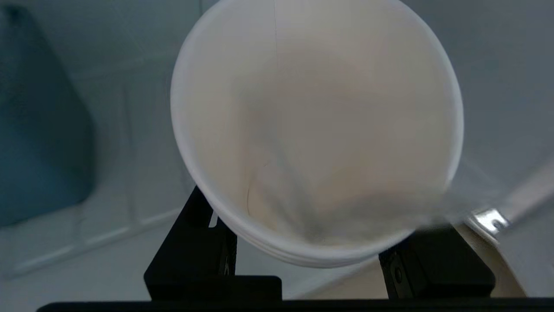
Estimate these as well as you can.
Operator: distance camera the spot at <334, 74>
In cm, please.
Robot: 13.9
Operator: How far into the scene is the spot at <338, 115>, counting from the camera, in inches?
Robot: 5.7
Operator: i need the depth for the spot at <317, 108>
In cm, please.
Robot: 14.8
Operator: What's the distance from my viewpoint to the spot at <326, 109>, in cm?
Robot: 14.7
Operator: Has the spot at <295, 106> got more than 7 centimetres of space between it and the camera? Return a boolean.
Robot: true
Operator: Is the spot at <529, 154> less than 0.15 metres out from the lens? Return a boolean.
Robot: false
